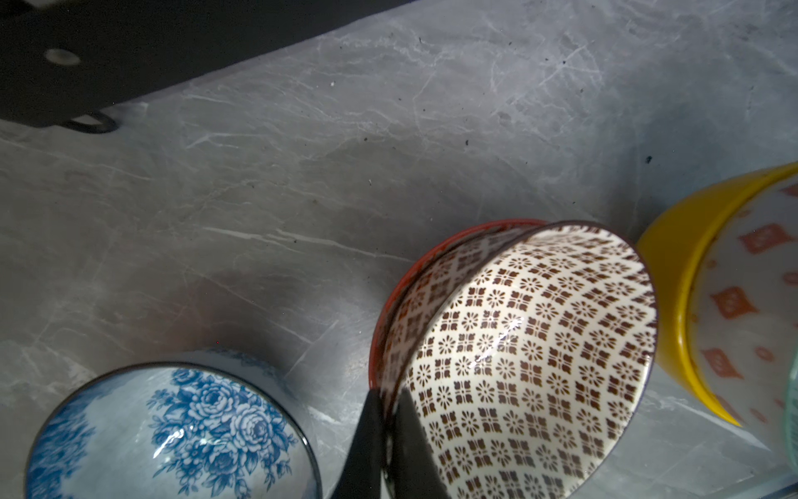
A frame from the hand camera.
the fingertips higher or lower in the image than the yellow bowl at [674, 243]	lower
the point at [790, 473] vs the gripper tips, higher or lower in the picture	lower
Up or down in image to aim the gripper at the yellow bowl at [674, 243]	up
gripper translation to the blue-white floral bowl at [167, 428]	left by 12.2 centimetres, then down by 6.7 centimetres, then forward by 3.5 centimetres
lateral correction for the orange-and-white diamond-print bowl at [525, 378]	right
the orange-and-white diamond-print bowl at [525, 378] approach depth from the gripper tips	3.2 centimetres
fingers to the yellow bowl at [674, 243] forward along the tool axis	5.0 centimetres
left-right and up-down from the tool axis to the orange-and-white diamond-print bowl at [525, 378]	right by 6.7 centimetres, then down by 2.8 centimetres
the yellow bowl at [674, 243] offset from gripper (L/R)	right by 13.1 centimetres
